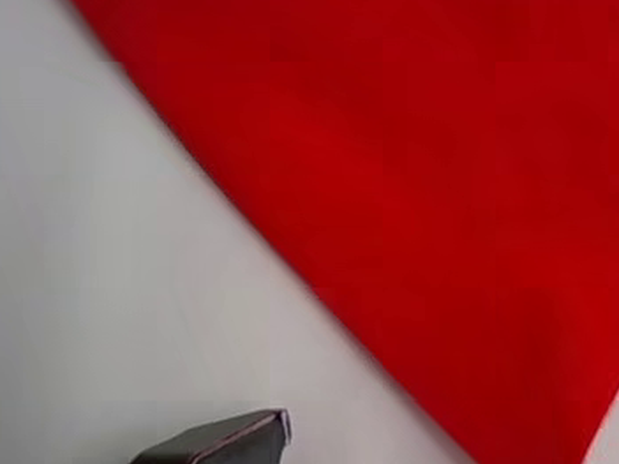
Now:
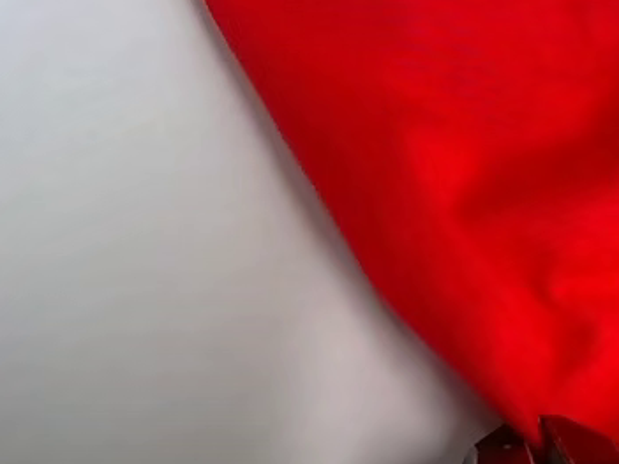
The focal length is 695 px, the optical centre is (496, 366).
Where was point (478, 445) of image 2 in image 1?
on the gripper
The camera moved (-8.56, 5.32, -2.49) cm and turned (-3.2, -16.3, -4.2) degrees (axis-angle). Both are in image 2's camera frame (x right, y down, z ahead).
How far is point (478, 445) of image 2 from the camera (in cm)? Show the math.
Same point in image 1: it moves with the camera, so can't triangulate
Estimated depth ≈ 8.1 cm
